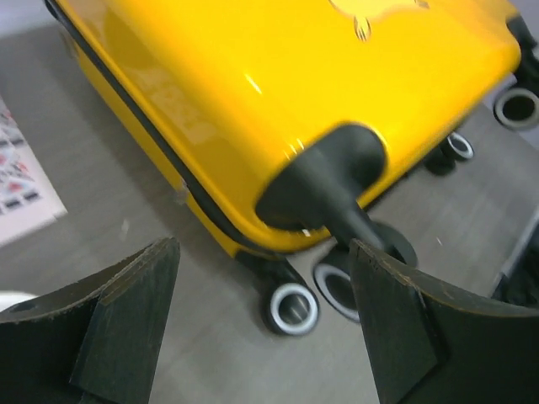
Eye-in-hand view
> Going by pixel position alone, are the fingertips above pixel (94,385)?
yes
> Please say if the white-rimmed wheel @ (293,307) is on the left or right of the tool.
right
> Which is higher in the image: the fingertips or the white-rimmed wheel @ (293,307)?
the fingertips
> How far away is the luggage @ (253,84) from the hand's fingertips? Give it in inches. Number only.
4.4
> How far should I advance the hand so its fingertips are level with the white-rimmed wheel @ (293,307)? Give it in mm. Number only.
48
